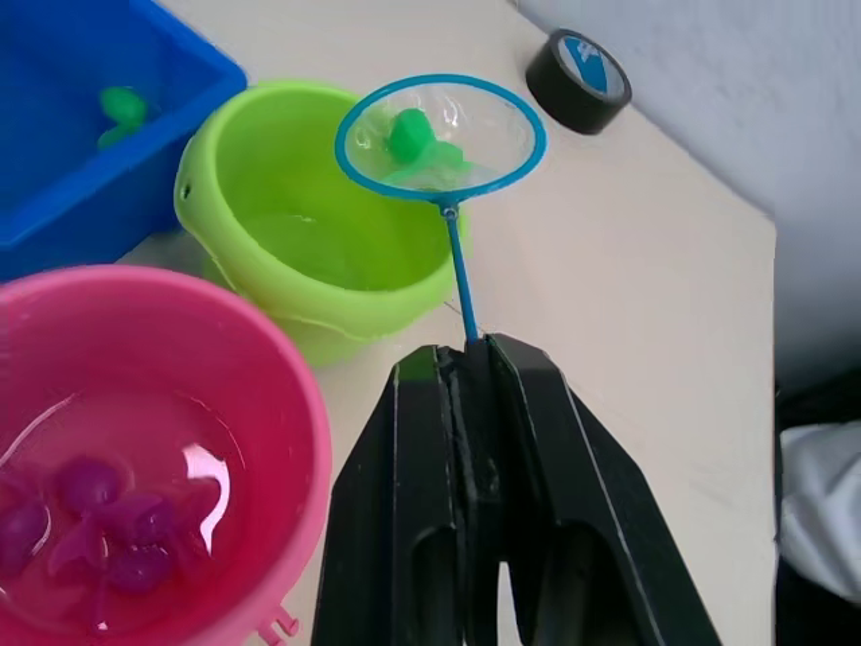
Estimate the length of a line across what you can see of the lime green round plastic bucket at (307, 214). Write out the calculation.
Physical size: about 10.8 cm
Edges: (228, 104), (393, 333)
Size in pixels = sqrt((393 - 228)^2 + (333 - 104)^2) = 282 px
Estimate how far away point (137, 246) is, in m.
0.239
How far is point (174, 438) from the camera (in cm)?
20.6
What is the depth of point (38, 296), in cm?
14.6
